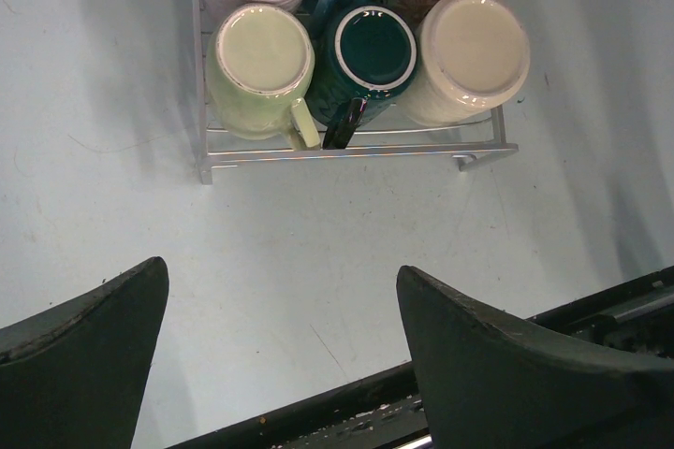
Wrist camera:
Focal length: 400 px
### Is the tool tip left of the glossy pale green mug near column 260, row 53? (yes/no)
no

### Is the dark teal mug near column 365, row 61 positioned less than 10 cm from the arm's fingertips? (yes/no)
no

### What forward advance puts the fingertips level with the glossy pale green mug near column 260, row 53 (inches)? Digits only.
8.3

